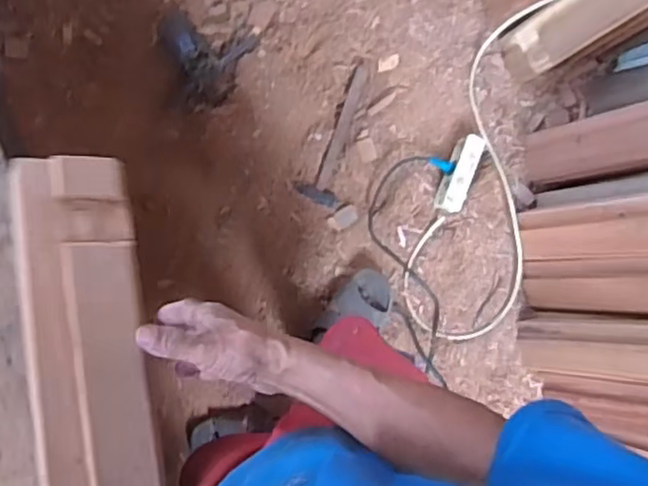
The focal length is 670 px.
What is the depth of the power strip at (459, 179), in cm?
136.5
